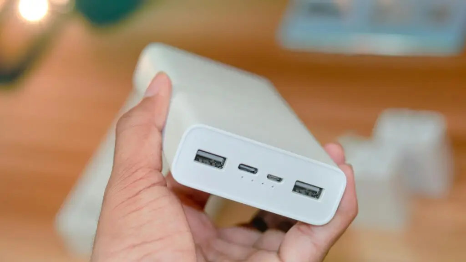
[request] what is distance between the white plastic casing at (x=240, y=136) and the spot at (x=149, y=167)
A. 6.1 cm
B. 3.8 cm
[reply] A
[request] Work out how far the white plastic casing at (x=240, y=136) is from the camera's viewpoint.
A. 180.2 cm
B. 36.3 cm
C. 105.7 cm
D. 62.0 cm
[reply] B
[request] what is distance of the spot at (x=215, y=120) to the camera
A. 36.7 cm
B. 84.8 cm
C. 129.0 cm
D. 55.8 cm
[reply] A
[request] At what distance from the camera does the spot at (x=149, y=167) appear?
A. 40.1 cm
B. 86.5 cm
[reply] A
